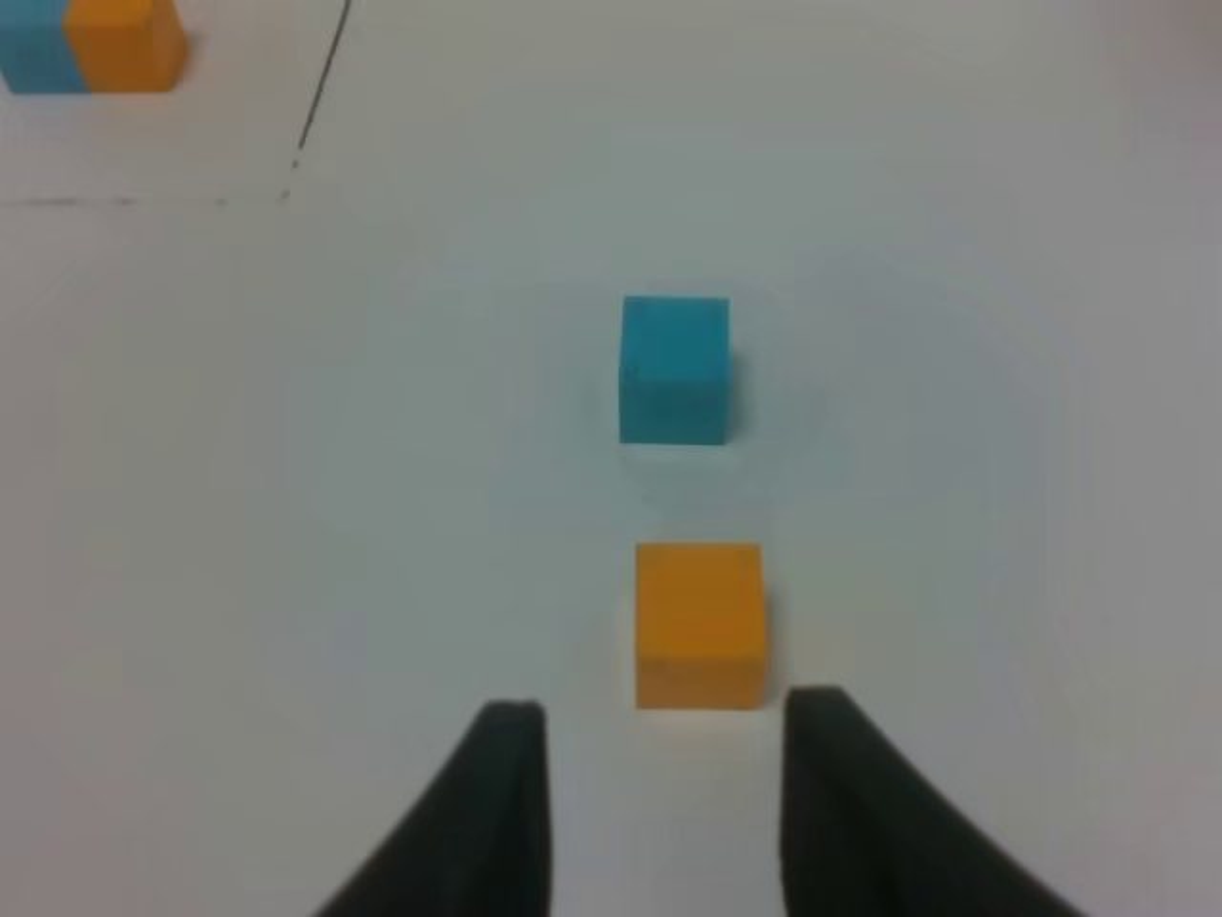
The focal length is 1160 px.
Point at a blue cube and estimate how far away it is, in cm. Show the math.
Location: (674, 369)
Edge pixels: (675, 297), (675, 444)
Size in pixels = 444 - 297 = 147 px
Physical size: about 5.5 cm
Distance from the camera = focal length * physical size / size in pixels = 1160 * 5.5 / 147 = 43.4 cm
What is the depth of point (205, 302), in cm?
48.1
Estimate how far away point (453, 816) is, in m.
0.092
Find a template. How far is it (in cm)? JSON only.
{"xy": [86, 42], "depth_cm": 54.7}
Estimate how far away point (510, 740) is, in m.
0.105
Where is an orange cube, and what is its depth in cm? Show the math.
Location: (699, 623)
Edge pixels: (702, 543), (702, 709)
Size in pixels = 709 - 543 = 166 px
Physical size: about 5.3 cm
Distance from the camera = focal length * physical size / size in pixels = 1160 * 5.3 / 166 = 37.0 cm
